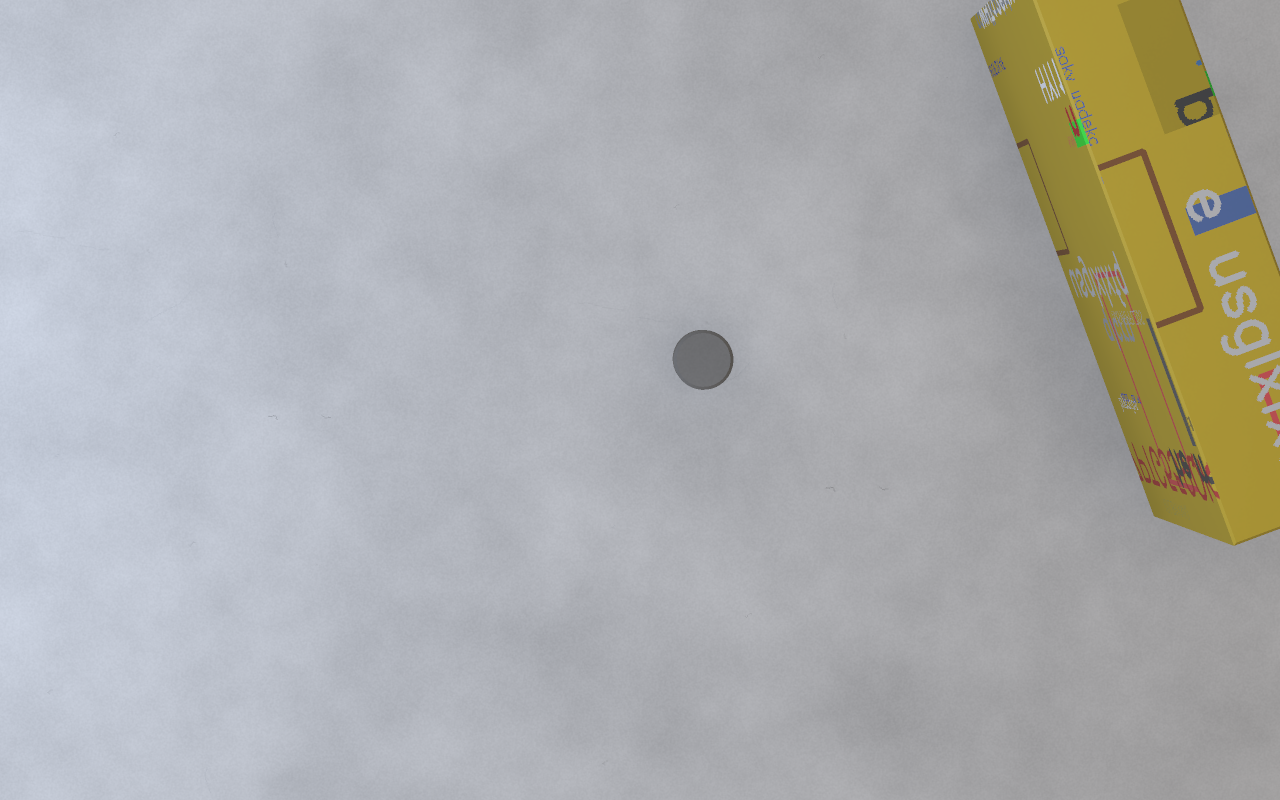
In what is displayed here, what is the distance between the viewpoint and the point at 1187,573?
2.338ft

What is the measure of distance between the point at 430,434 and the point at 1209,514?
0.252m

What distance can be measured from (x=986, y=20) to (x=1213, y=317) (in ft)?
0.431

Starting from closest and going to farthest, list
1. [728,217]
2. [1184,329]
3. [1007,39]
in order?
[1184,329]
[1007,39]
[728,217]

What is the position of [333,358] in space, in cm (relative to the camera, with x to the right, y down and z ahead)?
(-10.2, -1.4, 71.1)

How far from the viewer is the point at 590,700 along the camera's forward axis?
714 millimetres

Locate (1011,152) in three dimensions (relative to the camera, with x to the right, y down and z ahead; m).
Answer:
(0.123, -0.082, 0.708)

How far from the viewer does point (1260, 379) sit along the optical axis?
612 millimetres

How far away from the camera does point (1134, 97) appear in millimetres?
610

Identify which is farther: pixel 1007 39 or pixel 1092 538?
pixel 1092 538

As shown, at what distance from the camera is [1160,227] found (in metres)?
0.611

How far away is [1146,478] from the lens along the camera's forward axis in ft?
2.298

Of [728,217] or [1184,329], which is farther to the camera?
[728,217]

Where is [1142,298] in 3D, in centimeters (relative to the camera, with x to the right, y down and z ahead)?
(14.4, -2.9, 61.3)

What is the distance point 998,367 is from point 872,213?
6.6 cm

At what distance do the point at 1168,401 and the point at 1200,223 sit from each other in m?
0.054

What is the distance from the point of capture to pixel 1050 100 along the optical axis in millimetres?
634

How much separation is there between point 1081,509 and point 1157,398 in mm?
80

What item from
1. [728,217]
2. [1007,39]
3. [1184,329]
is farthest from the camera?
[728,217]

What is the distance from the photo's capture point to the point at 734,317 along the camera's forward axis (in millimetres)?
710

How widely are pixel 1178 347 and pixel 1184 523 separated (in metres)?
0.080

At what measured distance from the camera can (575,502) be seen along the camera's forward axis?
71.2 centimetres

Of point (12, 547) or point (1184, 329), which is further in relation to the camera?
point (12, 547)
